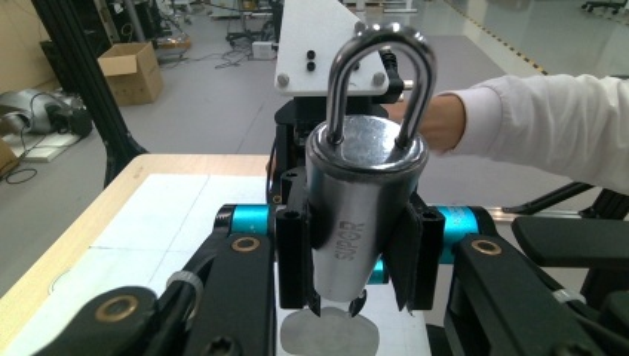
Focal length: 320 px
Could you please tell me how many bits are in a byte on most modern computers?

Eight bits

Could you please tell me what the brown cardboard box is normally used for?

Storing or shipping things

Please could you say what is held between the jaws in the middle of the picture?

It is a shiny, tapered metal object with a curved metal loop on top.

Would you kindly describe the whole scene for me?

A black gripper holds a shiny metal object with a looped top above a light wooden table with white sheets on it. A person's arm in a white sleeve reaches in from the right. Behind them is a large room with a grey floor, a cardboard box and various equipment.

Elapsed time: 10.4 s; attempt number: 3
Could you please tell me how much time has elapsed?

The elapsed time is 10.4 s.

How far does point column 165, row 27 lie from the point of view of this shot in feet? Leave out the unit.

11.4

